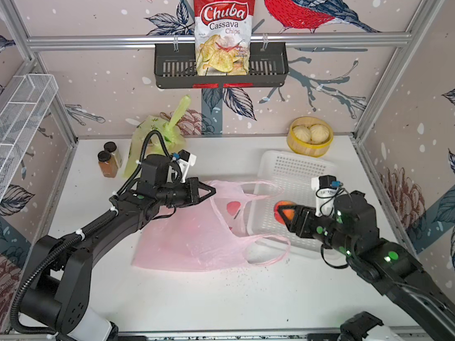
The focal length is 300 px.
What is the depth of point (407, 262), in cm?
51.7
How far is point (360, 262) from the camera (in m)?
0.539
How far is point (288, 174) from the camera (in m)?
1.064
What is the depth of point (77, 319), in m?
0.472
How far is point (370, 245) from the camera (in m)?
0.564
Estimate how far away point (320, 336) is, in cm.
76.3
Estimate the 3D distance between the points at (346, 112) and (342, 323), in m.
0.824
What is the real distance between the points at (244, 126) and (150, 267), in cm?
67.3
